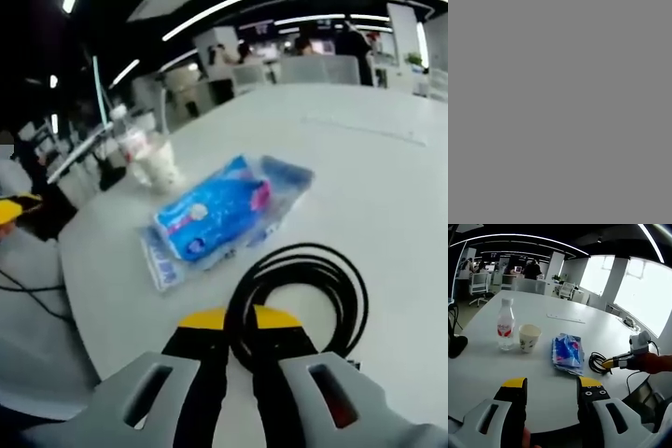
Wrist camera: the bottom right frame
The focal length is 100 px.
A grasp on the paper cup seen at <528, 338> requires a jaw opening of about 6 cm.
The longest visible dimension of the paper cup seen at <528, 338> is 9 cm.
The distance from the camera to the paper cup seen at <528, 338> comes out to 29 cm.
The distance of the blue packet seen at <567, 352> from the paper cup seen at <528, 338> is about 13 cm.
